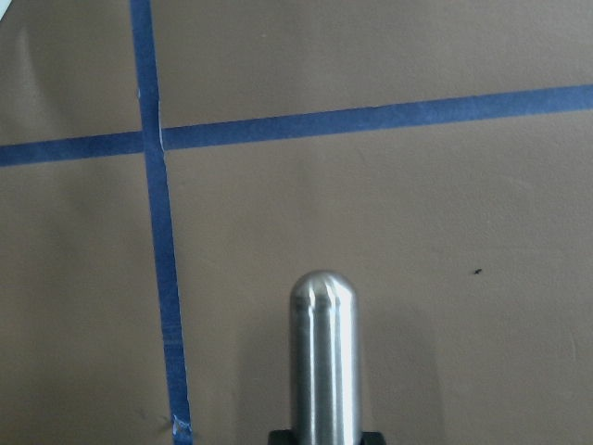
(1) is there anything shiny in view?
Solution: yes, there's something shiny in view.
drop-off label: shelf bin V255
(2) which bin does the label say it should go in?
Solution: bin V255
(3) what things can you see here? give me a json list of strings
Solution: ["shiny metal rod with a rounded end", "blue tape lines", "brown surface", "small dark speck", "pale edge of something in the top left corner"]
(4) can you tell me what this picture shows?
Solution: a shiny round-ended metal rod sticks up from the bottom edge, over a brownish surface marked with crossing strips of blue tape.
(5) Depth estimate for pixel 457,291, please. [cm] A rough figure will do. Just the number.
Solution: 18
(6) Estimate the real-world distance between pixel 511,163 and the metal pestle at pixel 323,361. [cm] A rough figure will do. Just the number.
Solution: 11
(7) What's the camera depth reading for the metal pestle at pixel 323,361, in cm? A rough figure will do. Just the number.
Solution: 18
